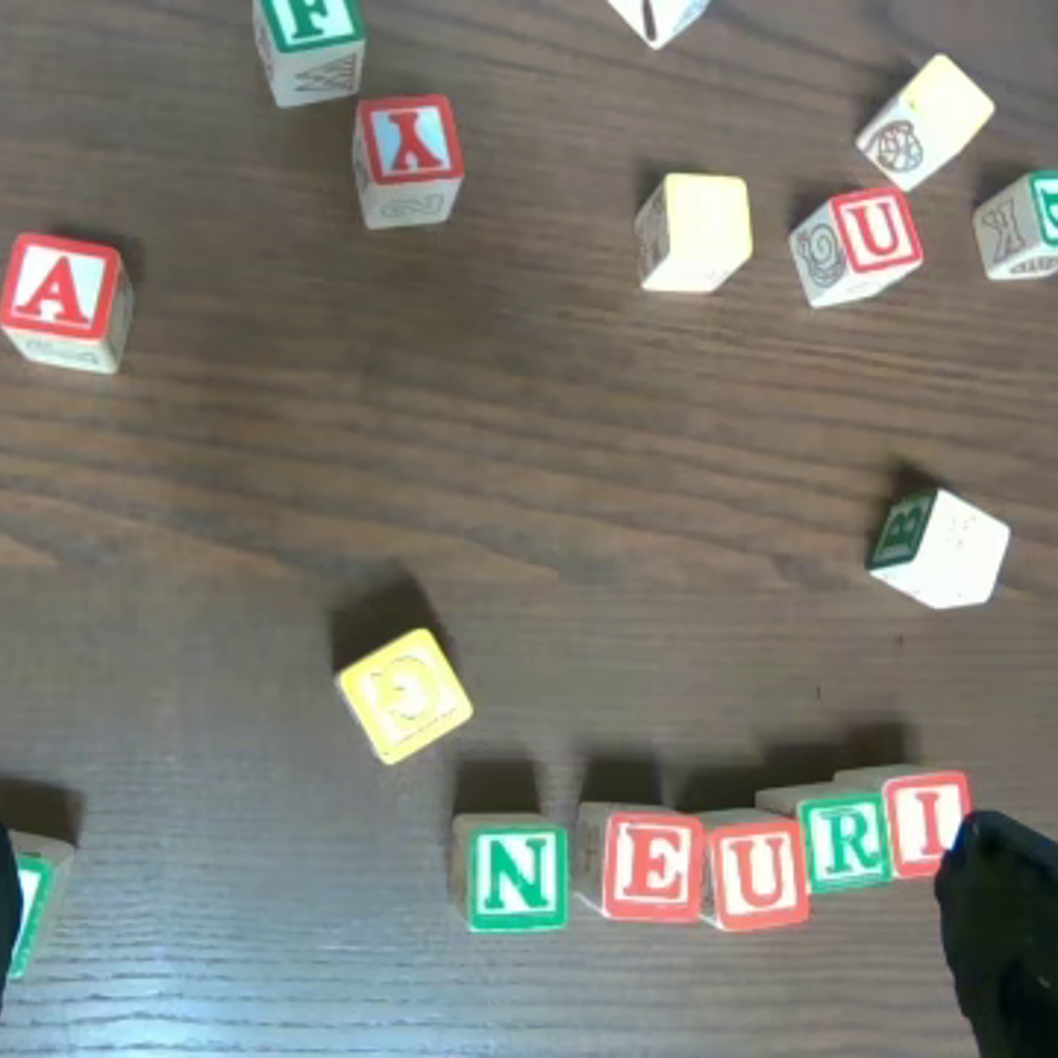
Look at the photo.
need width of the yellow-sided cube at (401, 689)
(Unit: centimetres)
3.0 centimeters
